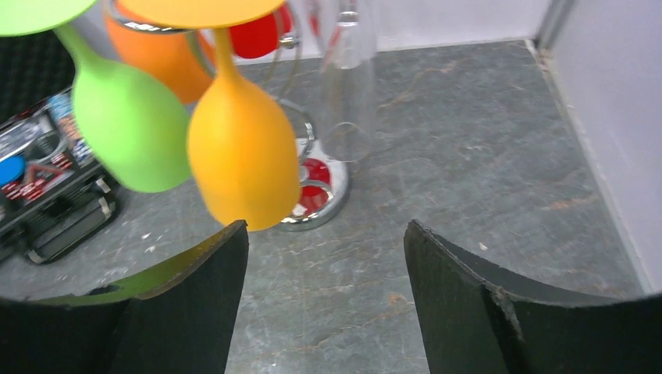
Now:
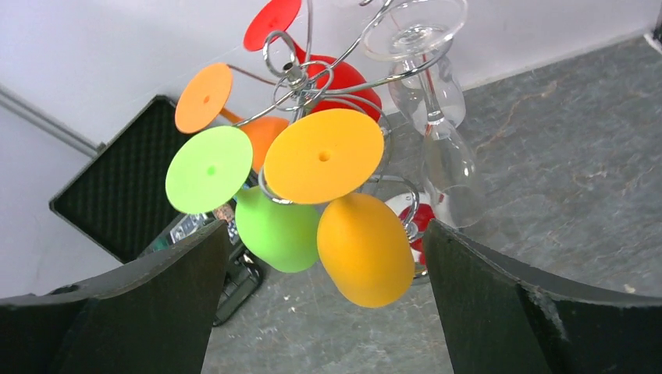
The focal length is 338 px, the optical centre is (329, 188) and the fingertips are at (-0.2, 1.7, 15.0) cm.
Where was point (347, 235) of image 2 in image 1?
[226, 132]
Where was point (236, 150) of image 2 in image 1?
out of view
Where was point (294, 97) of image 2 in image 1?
out of view
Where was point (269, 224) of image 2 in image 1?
[126, 106]
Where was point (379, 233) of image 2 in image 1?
[264, 137]
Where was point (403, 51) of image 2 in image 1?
out of view
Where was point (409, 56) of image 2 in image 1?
out of view
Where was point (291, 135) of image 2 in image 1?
out of view
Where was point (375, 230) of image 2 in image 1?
[261, 132]
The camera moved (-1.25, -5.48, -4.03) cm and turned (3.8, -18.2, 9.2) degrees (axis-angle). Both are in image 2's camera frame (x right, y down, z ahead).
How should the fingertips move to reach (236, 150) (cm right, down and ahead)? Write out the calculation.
In image 1: out of view, so can't triangulate
Depth ≈ 25.5 cm
Right of the camera = (x - centre x) * depth / focal length = (236 - 329) * 25.5 / 338 = -7.0 cm
Down from the camera = (y - centre y) * depth / focal length = (150 - 188) * 25.5 / 338 = -2.9 cm
From the fingertips = (right, down, depth) - fingertips = (-7.0, -2.9, 25.5) - (-0.2, 1.7, 15.0) = (-6.8, -4.6, 10.5) cm
Between the fingers? no
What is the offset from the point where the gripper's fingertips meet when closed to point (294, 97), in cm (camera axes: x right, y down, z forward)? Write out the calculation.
In image 1: out of view, so can't triangulate
Depth ≈ 28.8 cm
Right of the camera = (x - centre x) * depth / focal length = (294 - 329) * 28.8 / 338 = -3.0 cm
Down from the camera = (y - centre y) * depth / focal length = (97 - 188) * 28.8 / 338 = -7.8 cm
From the fingertips = (right, down, depth) - fingertips = (-3.0, -7.8, 28.8) - (-0.2, 1.7, 15.0) = (-2.8, -9.5, 13.8) cm
Between the fingers? no
